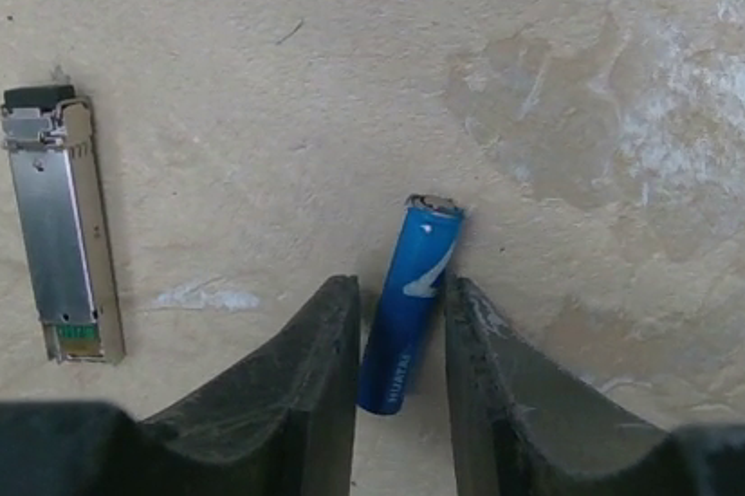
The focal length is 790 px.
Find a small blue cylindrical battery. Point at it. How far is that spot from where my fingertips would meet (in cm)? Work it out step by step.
Where the fingertips would meet: at (401, 299), depth ≈ 14.8 cm
Small blue cylindrical battery: at (432, 226), depth ≈ 14.3 cm
Forward = object depth − fingertip depth = 14.3 − 14.8 = -0.5 cm
Right of the fingertips ≈ 0.6 cm
Down from the fingertips ≈ -1.4 cm
Total distance = √(forward² + right² + down²) = √((-0.5)² + 0.6² + (-1.4)²) = 1.6 cm
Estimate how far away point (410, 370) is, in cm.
15.2
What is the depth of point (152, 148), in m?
0.158
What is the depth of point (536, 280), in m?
0.150
